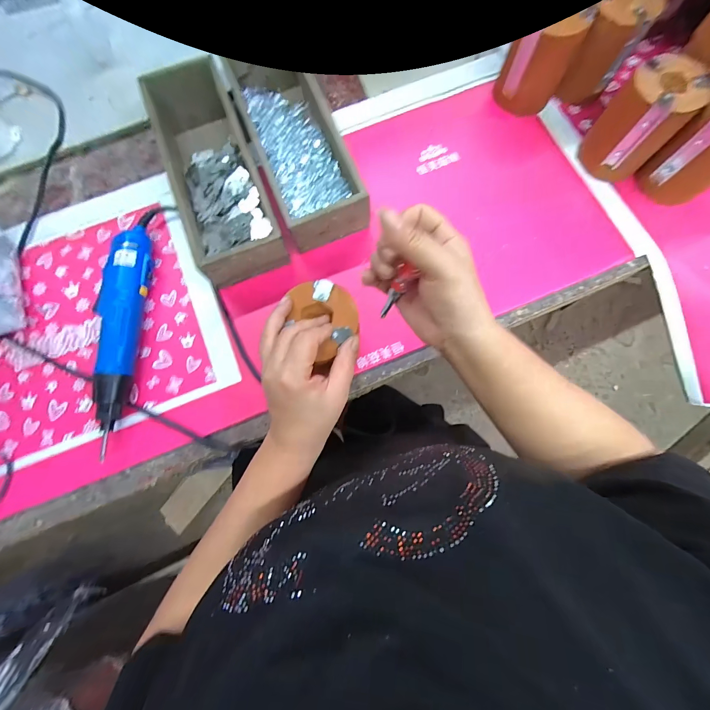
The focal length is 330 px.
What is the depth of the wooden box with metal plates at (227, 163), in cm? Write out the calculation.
Edge pixels: (173, 65), (248, 278)
True size parallel to the image plane ≈ 29.3 cm
Size in pixels = √((248 − 173)² + (278 − 65)²) = 226 px
Distance from the camera = focal length × true size ÷ size in pixels = 330 × 29.3 ÷ 226 = 42.8 cm
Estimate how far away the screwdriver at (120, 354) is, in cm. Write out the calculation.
Edge pixels: (141, 222), (102, 458)
True size parallel to the image plane ≈ 28.4 cm
Size in pixels = √((141 − 102)² + (458 − 222)²) = 239 px
Distance from the camera = focal length × true size ÷ size in pixels = 330 × 28.4 ÷ 239 = 39.2 cm
